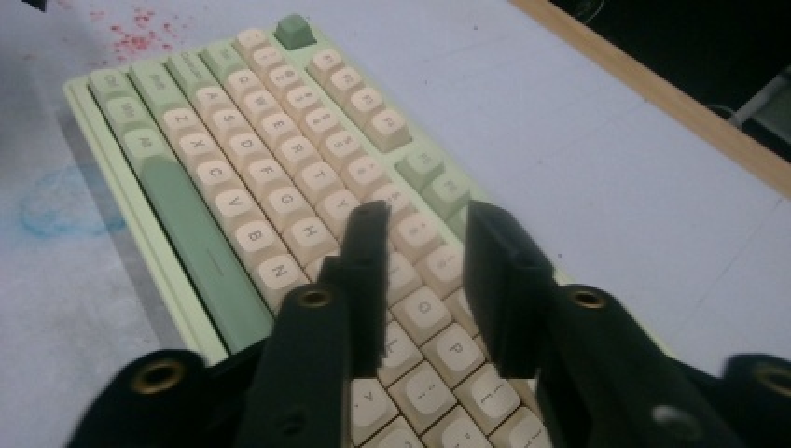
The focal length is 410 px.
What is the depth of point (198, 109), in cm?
19.9
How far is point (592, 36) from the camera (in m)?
0.434
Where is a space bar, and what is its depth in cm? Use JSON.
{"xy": [239, 314], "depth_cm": 14.3}
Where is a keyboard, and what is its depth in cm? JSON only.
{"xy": [249, 135], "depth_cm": 19.0}
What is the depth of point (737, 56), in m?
1.253
